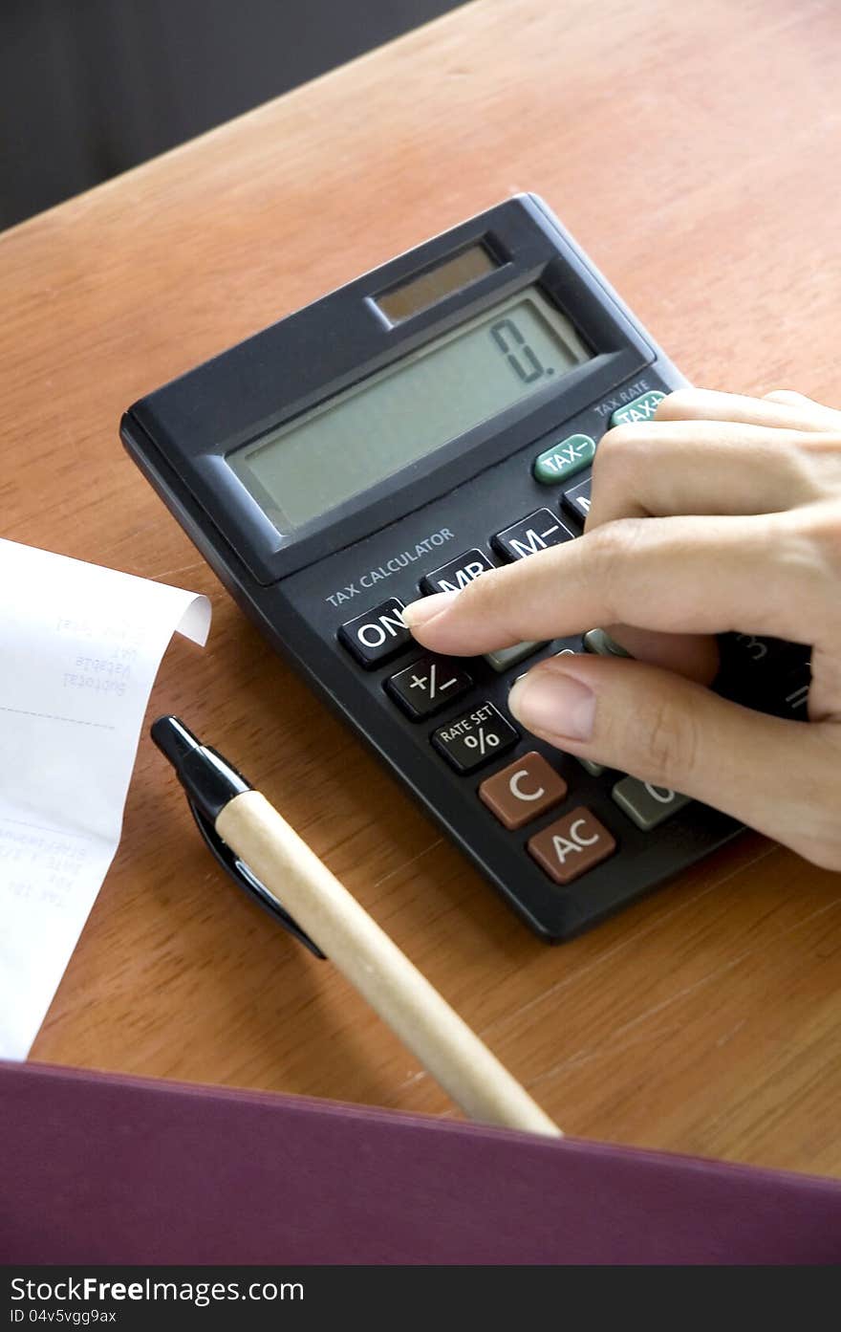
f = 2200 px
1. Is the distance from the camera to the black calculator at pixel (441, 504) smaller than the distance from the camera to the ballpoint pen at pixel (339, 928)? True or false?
False
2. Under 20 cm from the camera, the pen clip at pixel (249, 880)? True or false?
False
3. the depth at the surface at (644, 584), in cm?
I'd estimate 39 cm.
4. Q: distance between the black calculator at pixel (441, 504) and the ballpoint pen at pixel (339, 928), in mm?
roughly 100 mm
